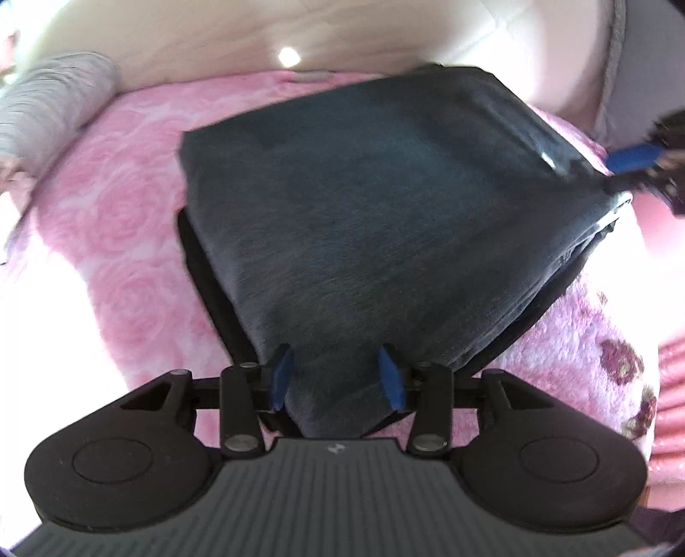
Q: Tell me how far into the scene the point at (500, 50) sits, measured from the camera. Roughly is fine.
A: Estimated at 11 inches.
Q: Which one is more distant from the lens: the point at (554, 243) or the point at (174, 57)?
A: The point at (174, 57) is the farther one.
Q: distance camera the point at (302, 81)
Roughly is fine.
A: 15 inches.
